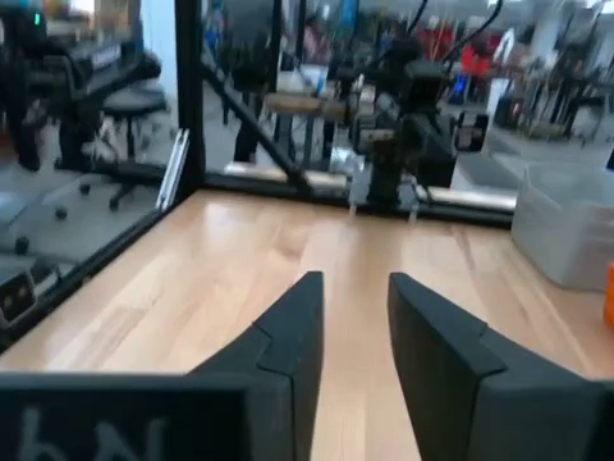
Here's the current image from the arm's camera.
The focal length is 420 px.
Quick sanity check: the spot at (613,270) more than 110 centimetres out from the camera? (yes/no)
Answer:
No
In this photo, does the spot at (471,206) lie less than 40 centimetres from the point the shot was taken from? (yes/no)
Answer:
No
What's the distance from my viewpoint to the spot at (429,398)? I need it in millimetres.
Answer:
78 millimetres
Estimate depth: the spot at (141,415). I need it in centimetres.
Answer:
3.4 centimetres
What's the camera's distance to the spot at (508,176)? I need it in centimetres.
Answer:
258.0 centimetres
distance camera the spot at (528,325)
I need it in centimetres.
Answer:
47.6 centimetres
